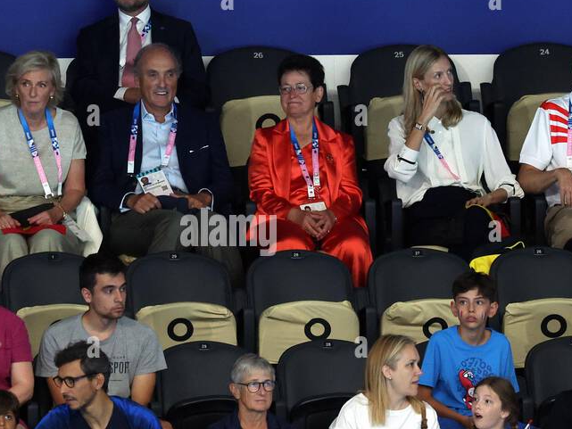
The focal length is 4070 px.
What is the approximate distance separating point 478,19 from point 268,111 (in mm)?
1550

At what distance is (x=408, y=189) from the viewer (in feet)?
55.7

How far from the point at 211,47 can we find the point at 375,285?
3.42m

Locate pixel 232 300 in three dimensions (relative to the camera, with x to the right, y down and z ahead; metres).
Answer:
(-0.21, 0.33, 15.63)

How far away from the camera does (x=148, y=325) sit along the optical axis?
14756mm

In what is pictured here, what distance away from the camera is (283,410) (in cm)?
1451

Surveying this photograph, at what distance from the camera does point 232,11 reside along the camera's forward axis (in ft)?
61.8

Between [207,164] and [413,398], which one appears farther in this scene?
[207,164]

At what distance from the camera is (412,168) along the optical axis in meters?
16.7

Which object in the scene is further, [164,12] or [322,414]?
[164,12]

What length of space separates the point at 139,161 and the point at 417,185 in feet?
3.81

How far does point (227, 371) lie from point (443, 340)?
793mm

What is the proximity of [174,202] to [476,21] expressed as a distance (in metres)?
2.82

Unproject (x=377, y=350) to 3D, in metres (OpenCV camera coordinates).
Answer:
(0.31, 0.46, 13.85)

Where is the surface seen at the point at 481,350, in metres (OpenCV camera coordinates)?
(0.70, 0.49, 14.61)

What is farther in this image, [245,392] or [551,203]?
[551,203]

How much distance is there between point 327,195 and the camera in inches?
659

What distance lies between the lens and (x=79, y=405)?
13484mm

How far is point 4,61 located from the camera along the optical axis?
1811cm

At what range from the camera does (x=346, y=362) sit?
579 inches

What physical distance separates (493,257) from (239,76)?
262 centimetres
